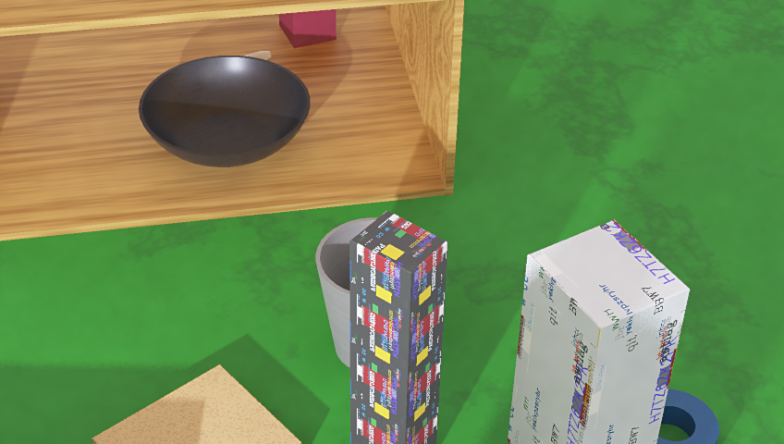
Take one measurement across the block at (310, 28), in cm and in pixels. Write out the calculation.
True size ≈ 5.1 cm
Edges: (282, 31), (336, 26)
Size in the image = sqrt((336 - 282)^2 + (31 - 26)^2) = 54 px
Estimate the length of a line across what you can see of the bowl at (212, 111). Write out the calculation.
True size ≈ 14.3 cm
Edges: (139, 111), (308, 111)
Size in the image = 308 - 139 = 169 px
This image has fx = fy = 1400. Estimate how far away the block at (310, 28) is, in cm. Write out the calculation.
Distance from the camera = focal length * true size / size in the image = 1400 * 5.1 / 54 = 132.2 cm
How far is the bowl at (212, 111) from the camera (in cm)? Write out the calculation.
Distance from the camera = focal length * true size / size in the image = 1400 * 14.3 / 169 = 118.5 cm
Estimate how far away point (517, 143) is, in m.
1.227
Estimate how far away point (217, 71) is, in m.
1.244
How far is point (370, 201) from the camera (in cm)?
116.2
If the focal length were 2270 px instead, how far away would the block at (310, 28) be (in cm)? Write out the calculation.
Distance from the camera = focal length * true size / size in the image = 2270 * 5.1 / 54 = 214.4 cm
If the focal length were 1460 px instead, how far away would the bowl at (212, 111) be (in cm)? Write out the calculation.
Distance from the camera = focal length * true size / size in the image = 1460 * 14.3 / 169 = 123.5 cm
